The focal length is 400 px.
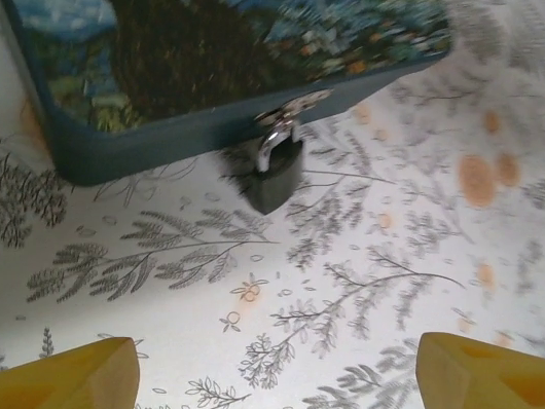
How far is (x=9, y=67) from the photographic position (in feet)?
0.535

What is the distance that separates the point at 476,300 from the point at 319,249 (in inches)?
5.02

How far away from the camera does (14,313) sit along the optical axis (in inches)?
5.87

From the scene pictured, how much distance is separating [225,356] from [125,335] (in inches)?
1.80

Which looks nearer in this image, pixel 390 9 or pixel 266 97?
pixel 266 97

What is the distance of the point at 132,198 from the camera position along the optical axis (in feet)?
0.579

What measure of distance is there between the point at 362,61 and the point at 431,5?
2.22 inches

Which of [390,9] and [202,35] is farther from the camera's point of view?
[390,9]

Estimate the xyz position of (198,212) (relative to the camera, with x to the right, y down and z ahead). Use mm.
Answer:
(-35, 4, 189)

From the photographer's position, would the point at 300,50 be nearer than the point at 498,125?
Yes

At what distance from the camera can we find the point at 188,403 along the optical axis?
0.563ft

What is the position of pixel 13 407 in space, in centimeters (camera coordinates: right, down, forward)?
(-4.7, 3.7, 7.1)

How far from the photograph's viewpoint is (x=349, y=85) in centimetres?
15.9

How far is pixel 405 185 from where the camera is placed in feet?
0.835

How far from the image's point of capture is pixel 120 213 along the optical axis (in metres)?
0.173

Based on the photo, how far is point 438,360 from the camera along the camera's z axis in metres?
0.082

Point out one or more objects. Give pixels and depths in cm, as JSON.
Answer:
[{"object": "small dark padlock", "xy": [271, 172], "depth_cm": 17.7}, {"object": "swirl-painted box", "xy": [194, 41], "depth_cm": 12.0}]

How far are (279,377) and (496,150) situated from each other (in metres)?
0.238
